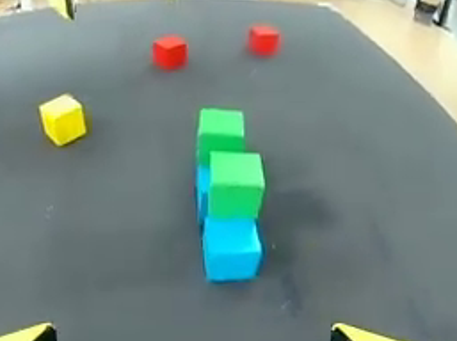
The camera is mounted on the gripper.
Question: Does the green cube at x=237, y=189 have a width larger than 1 cm? (yes/no)
Answer: Yes

Question: Edge to edge, how wide is the blue cube at x=233, y=247? Measure in centimetres.
Answer: 3 cm

Question: Which object has the greater depth, the blue cube at x=233, y=247 or the red cube at x=169, y=50?
Answer: The red cube

